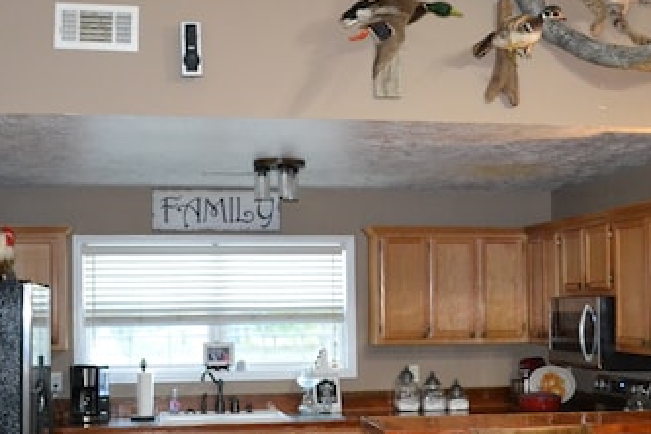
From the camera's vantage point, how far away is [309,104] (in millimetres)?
4597

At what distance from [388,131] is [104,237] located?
2.75 metres

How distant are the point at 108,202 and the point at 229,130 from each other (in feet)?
7.96

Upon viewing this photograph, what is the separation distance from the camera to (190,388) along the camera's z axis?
7.07 metres

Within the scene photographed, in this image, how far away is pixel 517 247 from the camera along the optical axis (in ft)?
23.8

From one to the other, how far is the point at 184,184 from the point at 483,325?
86.3 inches

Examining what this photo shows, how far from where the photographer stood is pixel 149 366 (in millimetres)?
7054

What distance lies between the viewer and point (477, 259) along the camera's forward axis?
7.19 meters

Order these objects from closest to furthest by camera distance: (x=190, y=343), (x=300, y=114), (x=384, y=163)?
(x=300, y=114), (x=384, y=163), (x=190, y=343)

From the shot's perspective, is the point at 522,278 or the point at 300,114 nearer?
the point at 300,114

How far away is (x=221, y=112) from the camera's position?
179 inches

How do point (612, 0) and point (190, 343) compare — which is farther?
point (190, 343)

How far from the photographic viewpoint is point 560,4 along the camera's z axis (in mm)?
4797

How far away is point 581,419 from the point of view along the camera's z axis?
4223 millimetres

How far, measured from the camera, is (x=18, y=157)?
222 inches

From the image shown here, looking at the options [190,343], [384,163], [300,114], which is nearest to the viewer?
[300,114]

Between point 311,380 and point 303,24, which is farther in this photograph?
point 311,380

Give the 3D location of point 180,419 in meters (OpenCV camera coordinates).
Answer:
(-0.89, 1.25, 6.62)

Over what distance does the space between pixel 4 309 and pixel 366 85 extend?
1951mm

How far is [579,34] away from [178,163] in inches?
93.3

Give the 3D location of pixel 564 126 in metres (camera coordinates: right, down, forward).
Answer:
(1.07, -0.41, 4.83)

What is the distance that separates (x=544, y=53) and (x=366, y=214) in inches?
107

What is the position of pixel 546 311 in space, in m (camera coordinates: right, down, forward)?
(1.43, 0.62, 6.93)
